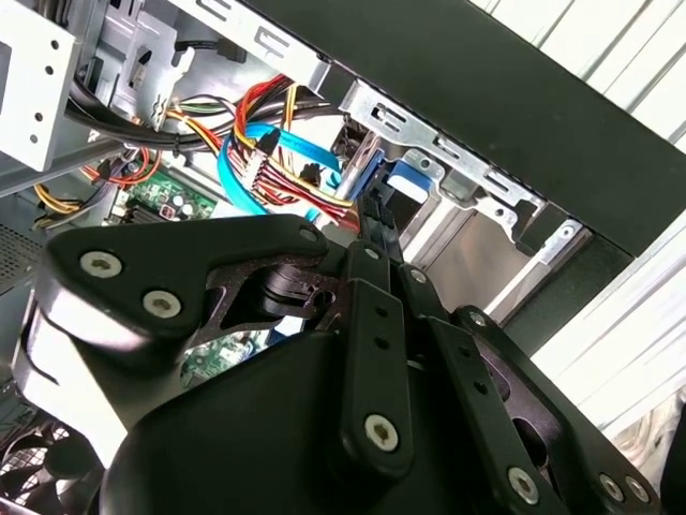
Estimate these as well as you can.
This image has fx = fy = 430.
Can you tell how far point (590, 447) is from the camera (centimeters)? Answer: approximately 8.8 centimeters
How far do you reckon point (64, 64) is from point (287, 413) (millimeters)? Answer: approximately 165 millimeters
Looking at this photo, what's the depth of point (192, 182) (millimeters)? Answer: approximately 341 millimeters
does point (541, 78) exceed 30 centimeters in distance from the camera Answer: no
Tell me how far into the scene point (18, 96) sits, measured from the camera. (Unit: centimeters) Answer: approximately 16.7 centimeters
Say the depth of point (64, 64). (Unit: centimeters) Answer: approximately 16.0 centimeters
